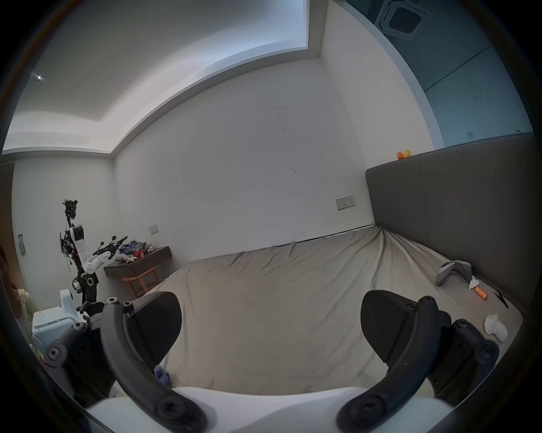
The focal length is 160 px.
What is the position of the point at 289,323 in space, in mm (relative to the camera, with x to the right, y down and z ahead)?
(69, 401, 511)

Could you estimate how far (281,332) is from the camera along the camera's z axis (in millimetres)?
477

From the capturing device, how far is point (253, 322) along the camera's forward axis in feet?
1.845

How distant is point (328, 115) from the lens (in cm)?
122.9

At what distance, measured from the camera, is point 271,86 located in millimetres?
1245

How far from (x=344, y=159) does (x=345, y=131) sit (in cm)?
28.3

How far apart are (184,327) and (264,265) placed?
2.250ft

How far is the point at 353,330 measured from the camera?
0.382 metres

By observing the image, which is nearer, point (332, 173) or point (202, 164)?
point (332, 173)

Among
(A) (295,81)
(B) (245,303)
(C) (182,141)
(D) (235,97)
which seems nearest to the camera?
(B) (245,303)

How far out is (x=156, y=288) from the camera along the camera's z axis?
1.026 metres

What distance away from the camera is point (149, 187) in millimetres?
1601

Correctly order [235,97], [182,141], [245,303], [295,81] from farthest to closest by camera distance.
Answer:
[182,141] > [235,97] > [295,81] > [245,303]

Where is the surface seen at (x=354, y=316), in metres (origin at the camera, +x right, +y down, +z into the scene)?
(0.291, 0.350, 0.439)

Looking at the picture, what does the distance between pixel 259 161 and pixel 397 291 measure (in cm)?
136.3

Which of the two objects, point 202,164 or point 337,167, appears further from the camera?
point 202,164

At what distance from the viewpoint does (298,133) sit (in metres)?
1.298

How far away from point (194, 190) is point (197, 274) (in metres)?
0.829

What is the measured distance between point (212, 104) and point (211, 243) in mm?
1481

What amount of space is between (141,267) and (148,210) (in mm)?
779

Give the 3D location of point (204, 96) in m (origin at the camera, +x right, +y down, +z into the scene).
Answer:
(-0.732, -1.323, 1.341)

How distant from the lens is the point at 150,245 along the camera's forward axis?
160.1 cm
